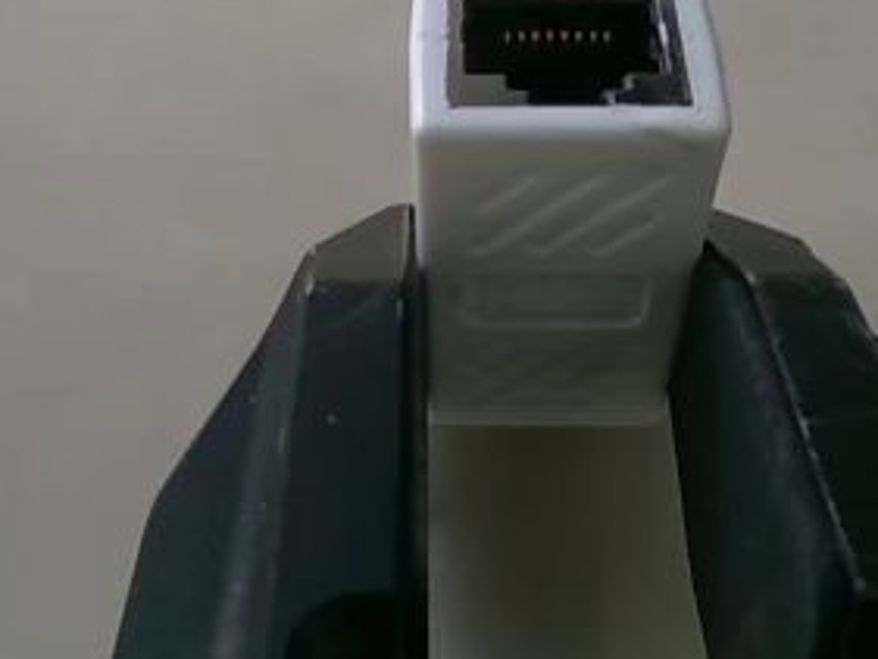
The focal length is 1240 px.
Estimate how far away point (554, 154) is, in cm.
8.0
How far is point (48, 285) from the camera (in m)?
0.109
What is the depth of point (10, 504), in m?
0.100
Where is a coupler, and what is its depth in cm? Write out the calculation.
Location: (560, 132)
Edge pixels: (417, 193), (713, 193)
Span in pixels = 713 - 417 = 296 px
Real span ~ 2.0 cm
Distance from the camera = focal length * real span / span in pixels = 1240 * 2.0 / 296 = 8.4 cm
